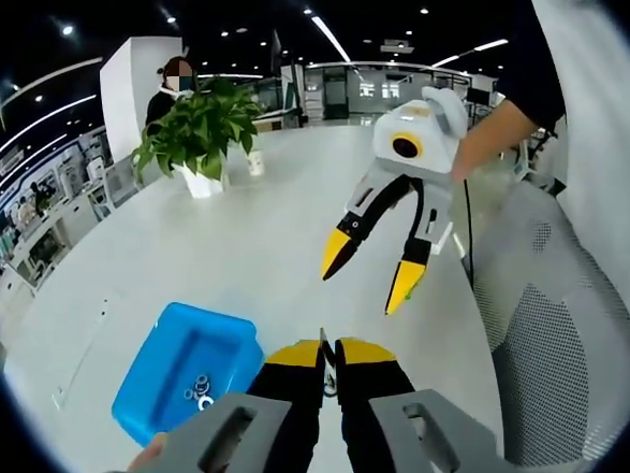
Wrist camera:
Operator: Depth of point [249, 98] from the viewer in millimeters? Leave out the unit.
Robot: 521
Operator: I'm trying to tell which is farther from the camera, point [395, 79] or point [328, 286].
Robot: point [395, 79]
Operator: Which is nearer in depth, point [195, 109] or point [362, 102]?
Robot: point [195, 109]
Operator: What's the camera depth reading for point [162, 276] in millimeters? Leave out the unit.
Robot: 336
